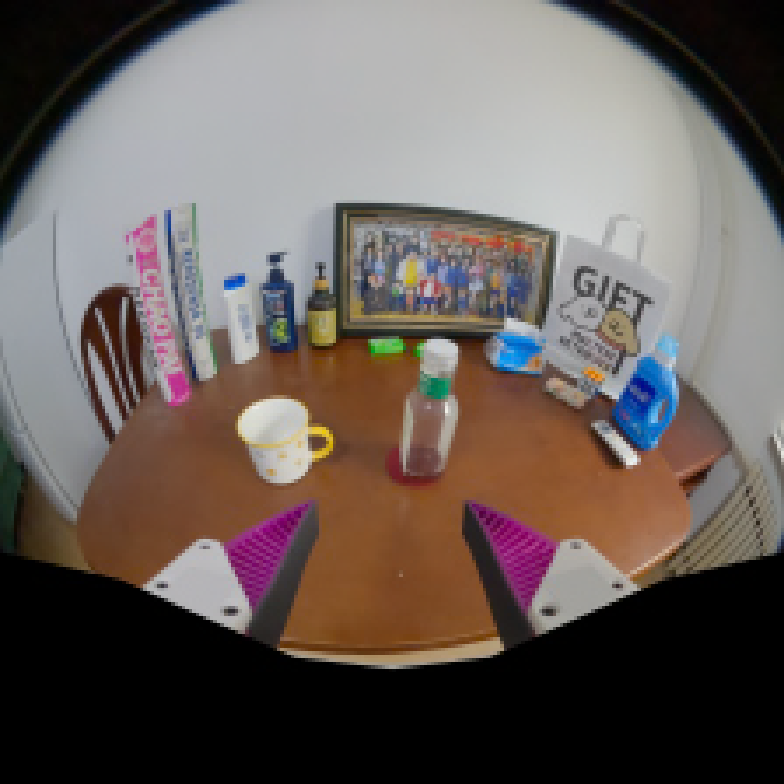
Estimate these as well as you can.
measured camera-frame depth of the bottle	343 mm.
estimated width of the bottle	61 mm.
